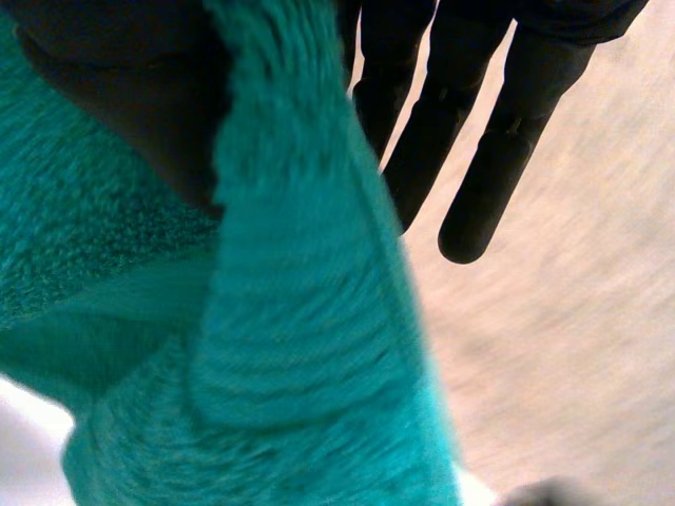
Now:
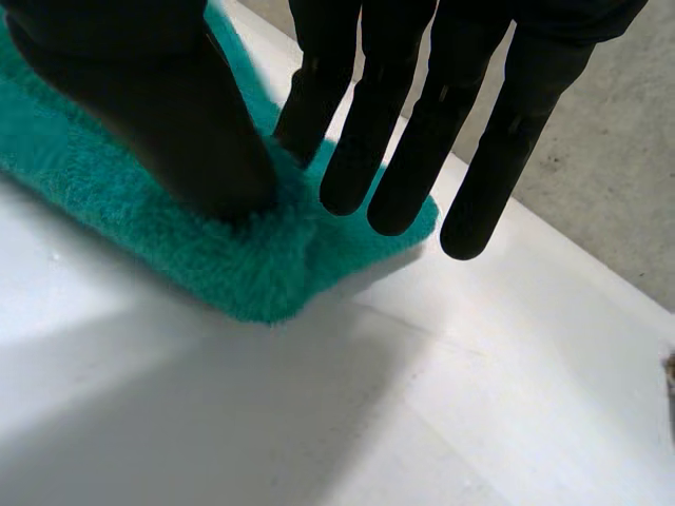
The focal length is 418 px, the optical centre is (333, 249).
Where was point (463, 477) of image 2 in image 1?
out of view
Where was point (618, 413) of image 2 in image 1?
out of view
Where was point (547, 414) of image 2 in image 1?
out of view
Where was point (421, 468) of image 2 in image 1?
out of view
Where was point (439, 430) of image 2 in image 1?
out of view
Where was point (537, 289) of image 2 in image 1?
out of view
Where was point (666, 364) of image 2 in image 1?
out of view
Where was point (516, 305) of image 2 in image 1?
out of view
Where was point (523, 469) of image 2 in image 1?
out of view
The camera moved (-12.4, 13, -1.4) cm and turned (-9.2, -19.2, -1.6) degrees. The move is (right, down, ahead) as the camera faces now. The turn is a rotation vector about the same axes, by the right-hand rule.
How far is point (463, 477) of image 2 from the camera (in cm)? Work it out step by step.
Same point in image 1: out of view, so can't triangulate
Depth by eye ~ 14.7 cm
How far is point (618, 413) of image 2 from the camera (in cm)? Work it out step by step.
Same point in image 1: out of view, so can't triangulate
Depth by eye ~ 23.8 cm
